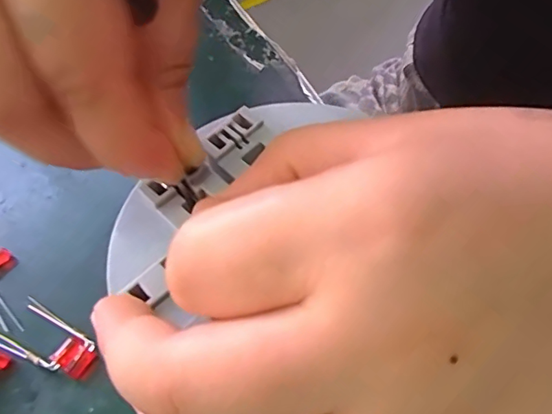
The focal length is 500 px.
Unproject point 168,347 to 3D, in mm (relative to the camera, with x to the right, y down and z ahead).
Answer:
(-20, 26, 92)

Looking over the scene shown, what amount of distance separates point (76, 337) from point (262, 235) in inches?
3.54

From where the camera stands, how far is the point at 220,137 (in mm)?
159

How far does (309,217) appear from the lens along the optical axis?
84 mm

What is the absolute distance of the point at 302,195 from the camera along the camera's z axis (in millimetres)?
89

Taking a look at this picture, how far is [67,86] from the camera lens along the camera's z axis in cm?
11.2

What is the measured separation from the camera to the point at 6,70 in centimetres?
10.8

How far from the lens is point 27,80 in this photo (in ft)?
0.363

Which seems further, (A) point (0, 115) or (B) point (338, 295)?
(A) point (0, 115)

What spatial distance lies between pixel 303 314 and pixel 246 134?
0.087 metres

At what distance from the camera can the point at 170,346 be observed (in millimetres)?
92

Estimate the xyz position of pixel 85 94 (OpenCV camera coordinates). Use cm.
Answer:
(-4.3, -2.5, 11.2)

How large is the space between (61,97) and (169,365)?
6.6 centimetres

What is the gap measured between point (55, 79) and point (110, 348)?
0.060 metres

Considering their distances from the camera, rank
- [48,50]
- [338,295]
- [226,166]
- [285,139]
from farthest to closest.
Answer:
[226,166] → [285,139] → [48,50] → [338,295]

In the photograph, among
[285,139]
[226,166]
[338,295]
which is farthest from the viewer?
[226,166]

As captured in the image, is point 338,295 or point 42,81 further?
point 42,81

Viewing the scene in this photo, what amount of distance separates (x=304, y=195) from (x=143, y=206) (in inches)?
3.31

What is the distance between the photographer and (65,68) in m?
0.109

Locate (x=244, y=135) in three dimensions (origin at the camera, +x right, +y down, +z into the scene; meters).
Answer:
(-0.010, -0.023, 0.159)

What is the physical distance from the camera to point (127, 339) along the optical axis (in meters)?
0.101
